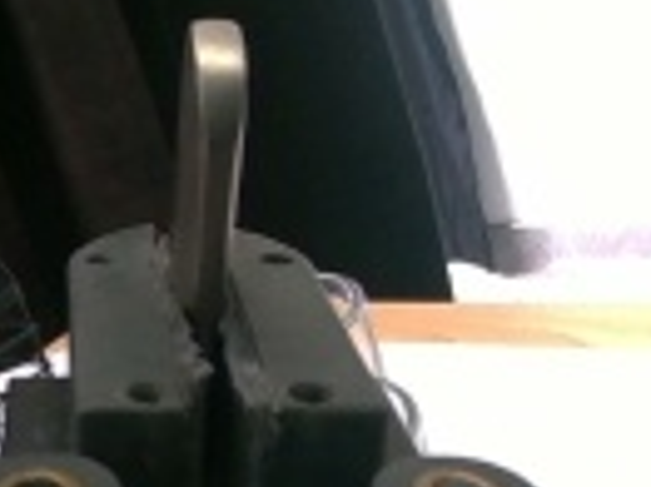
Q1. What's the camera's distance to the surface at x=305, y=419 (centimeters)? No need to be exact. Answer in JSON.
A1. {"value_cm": 8}

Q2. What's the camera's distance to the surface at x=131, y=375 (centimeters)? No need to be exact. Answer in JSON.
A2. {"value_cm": 9}

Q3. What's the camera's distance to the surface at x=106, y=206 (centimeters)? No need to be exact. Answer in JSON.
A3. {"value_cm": 165}

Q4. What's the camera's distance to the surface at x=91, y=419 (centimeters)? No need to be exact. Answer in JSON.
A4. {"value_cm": 8}

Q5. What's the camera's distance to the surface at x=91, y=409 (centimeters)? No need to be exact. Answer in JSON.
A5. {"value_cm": 8}

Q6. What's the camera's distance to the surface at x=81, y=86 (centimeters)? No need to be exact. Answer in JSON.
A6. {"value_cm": 159}

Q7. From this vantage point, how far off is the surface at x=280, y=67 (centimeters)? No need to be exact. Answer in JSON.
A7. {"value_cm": 160}

